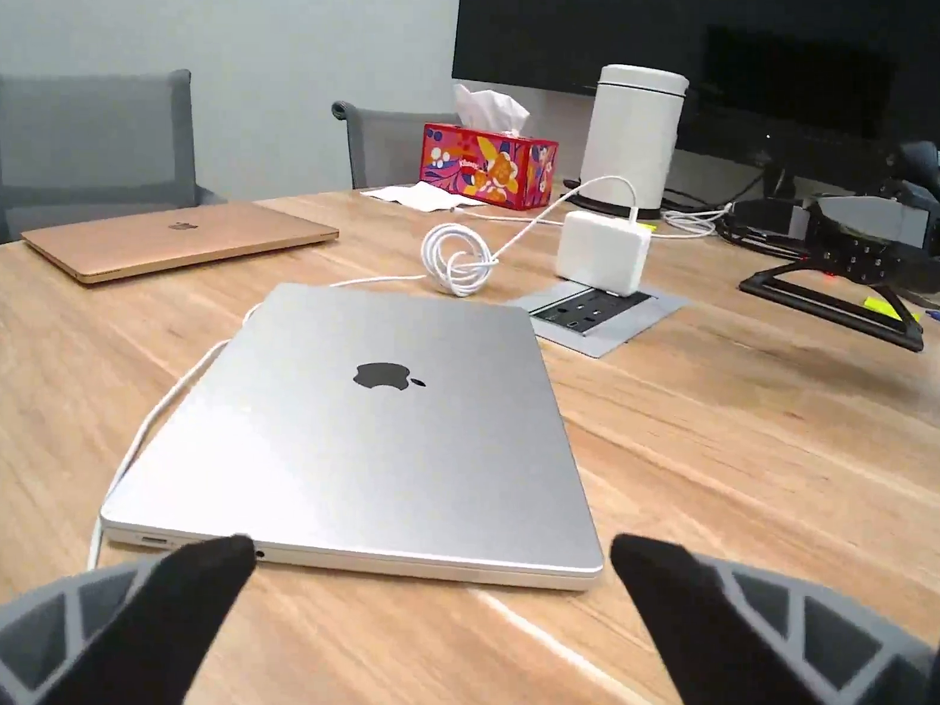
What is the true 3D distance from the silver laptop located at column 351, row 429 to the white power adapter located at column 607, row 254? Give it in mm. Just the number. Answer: 416
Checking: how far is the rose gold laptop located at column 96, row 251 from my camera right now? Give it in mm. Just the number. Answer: 546
